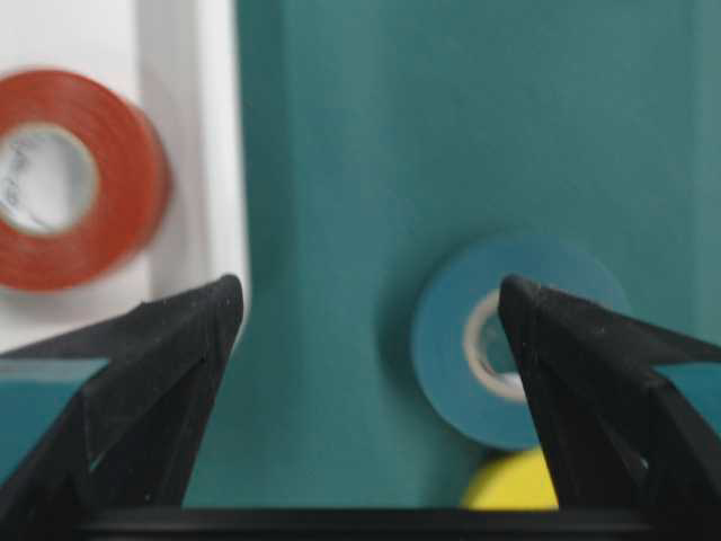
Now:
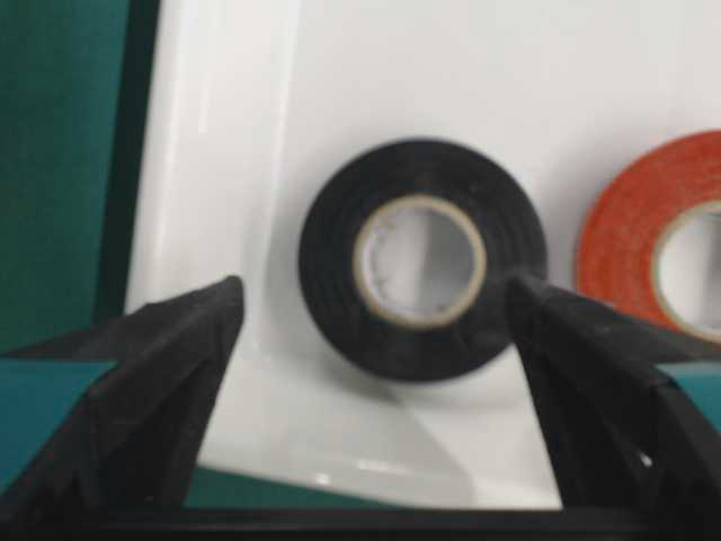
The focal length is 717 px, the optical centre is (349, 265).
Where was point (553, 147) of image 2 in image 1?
out of view
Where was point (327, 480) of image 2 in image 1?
out of view
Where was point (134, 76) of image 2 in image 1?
out of view
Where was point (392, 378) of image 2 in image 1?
out of view
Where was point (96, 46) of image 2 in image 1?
out of view
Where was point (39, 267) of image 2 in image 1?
out of view
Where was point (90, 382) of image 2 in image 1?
on the gripper
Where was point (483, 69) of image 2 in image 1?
out of view
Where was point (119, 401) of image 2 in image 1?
on the gripper
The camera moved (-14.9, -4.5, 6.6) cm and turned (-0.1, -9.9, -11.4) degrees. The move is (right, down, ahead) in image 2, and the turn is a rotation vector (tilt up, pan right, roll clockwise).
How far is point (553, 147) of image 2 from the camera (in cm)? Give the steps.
In image 1: out of view, so can't triangulate
Depth ≈ 20.7 cm
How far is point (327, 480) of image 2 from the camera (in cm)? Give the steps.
In image 1: out of view, so can't triangulate
Depth ≈ 18.2 cm
